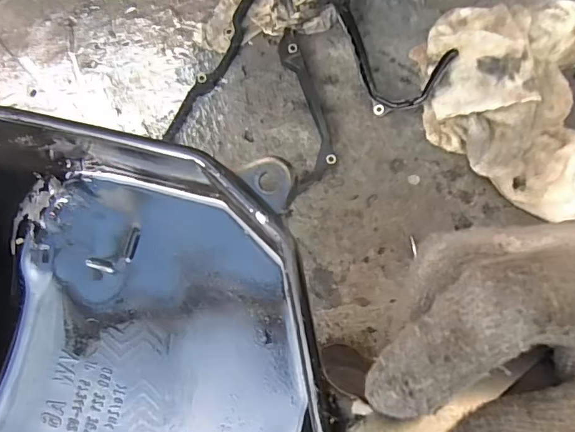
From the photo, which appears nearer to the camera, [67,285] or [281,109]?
[67,285]

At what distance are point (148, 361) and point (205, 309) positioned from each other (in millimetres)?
35

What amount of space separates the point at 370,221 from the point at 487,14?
245mm

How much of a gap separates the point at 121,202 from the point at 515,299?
0.17m

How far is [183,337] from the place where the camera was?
0.21m

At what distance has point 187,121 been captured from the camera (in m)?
0.55

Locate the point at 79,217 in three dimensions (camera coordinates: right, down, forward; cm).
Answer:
(-10.3, 0.1, 22.1)

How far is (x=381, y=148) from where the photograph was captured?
56.3 centimetres

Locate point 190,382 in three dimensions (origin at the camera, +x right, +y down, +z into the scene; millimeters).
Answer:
(-45, 75, 212)

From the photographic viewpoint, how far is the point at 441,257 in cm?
17.2

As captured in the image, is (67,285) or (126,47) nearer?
(67,285)

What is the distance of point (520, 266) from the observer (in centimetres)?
14.7

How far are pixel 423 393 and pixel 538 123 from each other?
0.47 meters

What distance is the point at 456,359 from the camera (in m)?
0.14

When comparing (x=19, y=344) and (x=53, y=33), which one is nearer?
(x=19, y=344)

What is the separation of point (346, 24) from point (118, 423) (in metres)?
0.50

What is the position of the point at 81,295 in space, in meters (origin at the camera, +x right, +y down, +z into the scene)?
(-0.099, 0.038, 0.215)

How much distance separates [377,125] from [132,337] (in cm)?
42.4

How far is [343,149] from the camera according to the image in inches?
21.92

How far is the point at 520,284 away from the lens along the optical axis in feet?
0.47

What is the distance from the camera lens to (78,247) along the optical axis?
21.9 cm
